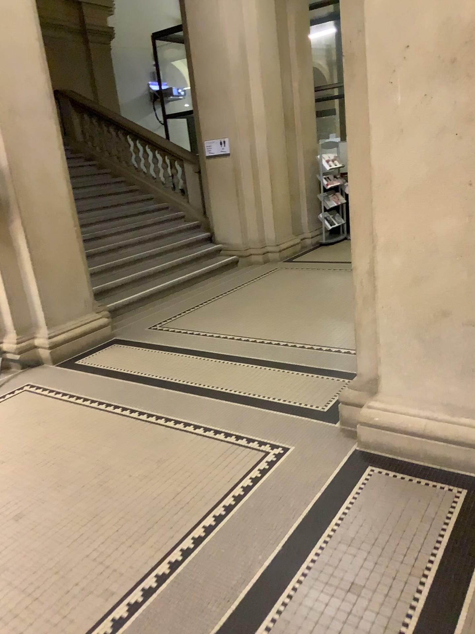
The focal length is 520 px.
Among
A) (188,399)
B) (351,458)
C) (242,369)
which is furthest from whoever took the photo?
(242,369)

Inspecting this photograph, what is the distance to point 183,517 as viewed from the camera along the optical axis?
2453mm

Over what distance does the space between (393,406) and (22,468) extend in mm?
2130

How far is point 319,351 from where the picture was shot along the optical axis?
4230mm

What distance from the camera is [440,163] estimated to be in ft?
7.55

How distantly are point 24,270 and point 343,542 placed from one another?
3.56 m

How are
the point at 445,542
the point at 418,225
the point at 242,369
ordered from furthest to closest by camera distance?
the point at 242,369 → the point at 418,225 → the point at 445,542

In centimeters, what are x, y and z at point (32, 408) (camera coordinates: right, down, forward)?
(-149, 72, 382)

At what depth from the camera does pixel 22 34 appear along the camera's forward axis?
4.25m

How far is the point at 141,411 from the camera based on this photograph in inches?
141

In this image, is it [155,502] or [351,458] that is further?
[351,458]

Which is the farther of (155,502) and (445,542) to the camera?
(155,502)

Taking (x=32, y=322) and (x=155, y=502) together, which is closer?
(x=155, y=502)

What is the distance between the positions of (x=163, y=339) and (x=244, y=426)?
196 cm

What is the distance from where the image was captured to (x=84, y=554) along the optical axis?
2.29m

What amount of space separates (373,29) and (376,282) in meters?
1.16

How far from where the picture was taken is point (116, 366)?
174 inches

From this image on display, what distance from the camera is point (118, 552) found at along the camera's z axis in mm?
2283

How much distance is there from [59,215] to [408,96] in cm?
336

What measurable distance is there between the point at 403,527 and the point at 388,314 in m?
1.00

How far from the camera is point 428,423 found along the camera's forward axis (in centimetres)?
264

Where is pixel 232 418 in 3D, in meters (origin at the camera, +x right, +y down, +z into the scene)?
(-0.02, 0.69, 3.36)

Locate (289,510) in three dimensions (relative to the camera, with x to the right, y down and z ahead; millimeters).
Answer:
(245, 922, 2418)
